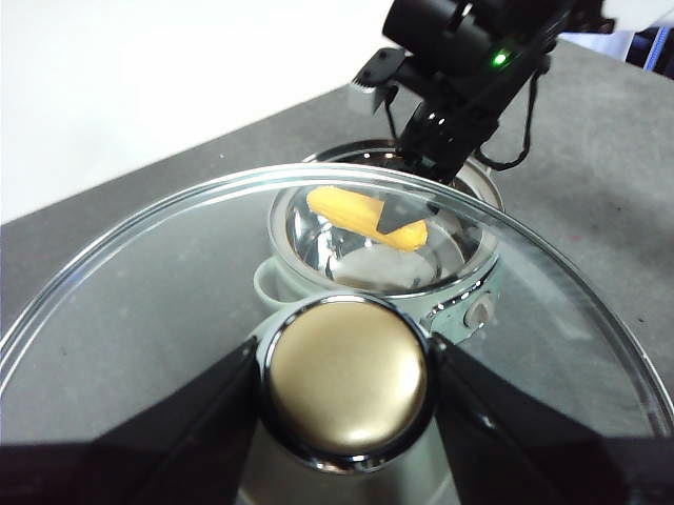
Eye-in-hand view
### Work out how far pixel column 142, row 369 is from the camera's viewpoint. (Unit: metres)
0.501 metres

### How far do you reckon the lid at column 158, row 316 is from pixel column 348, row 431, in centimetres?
43.4 centimetres

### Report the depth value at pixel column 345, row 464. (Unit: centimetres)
9.7 centimetres

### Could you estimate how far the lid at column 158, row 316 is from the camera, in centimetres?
48.7 centimetres

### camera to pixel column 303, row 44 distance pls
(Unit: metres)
0.830 metres

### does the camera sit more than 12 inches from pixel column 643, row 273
yes

